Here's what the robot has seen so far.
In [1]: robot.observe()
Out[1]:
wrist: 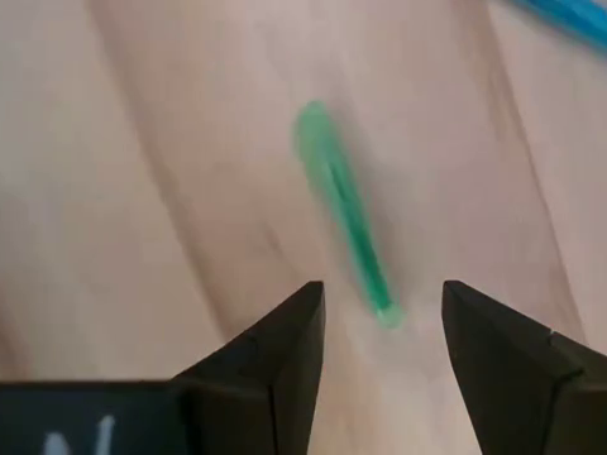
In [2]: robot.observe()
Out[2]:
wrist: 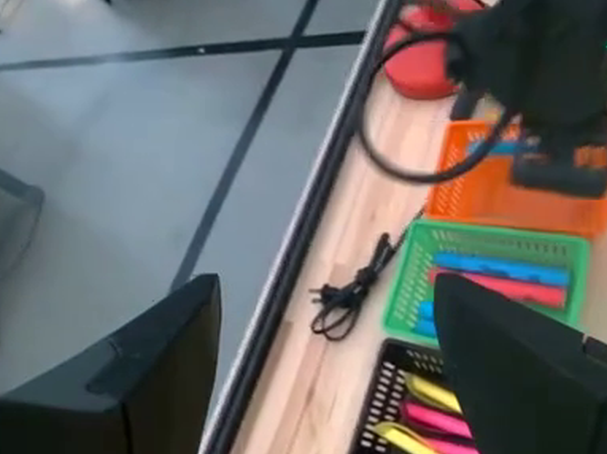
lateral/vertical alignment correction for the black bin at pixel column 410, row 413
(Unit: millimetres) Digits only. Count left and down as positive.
[-100, +269]
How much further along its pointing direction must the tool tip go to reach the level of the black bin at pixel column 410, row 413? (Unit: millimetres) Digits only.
270
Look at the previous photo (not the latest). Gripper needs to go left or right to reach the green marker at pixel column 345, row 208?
left
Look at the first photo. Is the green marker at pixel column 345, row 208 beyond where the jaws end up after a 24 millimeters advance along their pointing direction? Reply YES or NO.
YES
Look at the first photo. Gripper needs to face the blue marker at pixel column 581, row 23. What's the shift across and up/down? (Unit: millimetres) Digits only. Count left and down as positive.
[-77, -77]
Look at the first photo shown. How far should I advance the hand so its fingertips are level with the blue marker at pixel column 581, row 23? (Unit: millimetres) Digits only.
75
